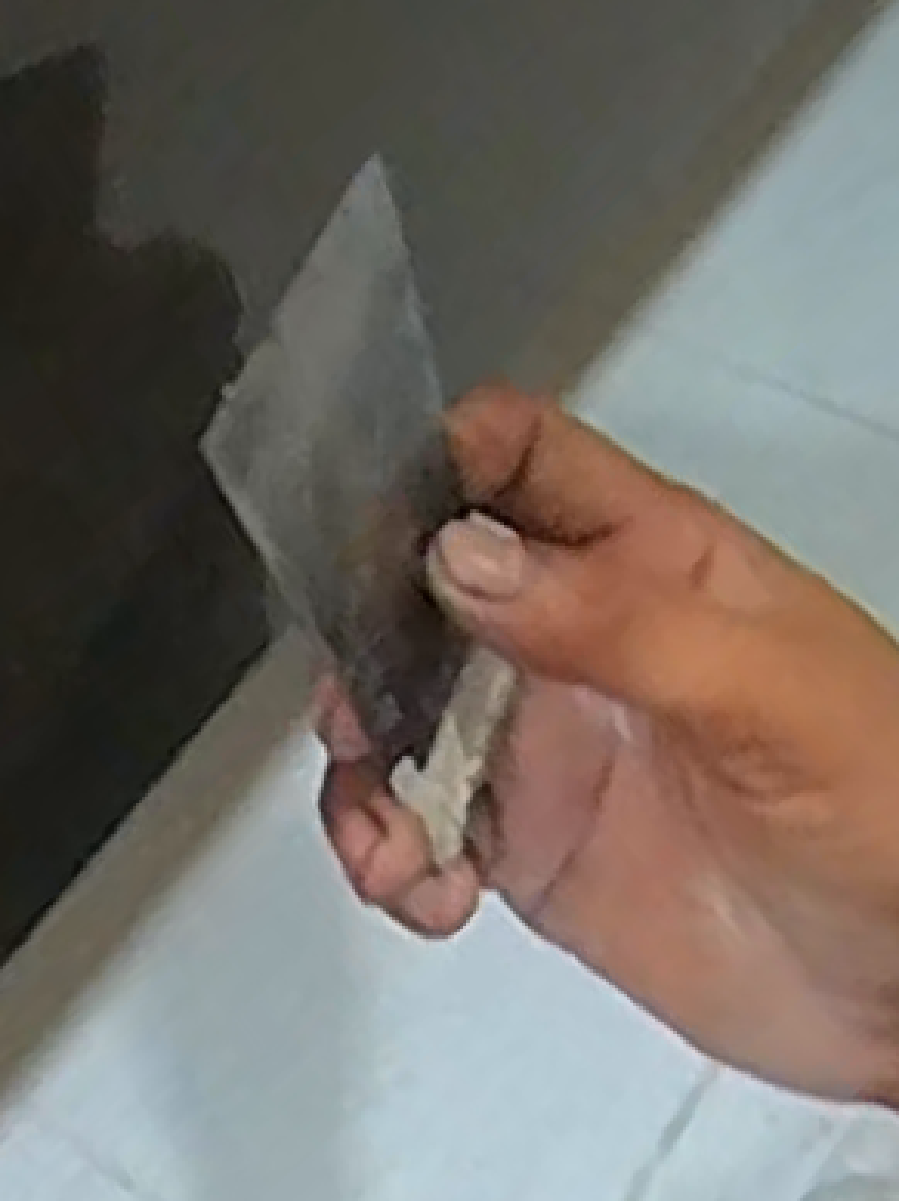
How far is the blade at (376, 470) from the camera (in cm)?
27.7
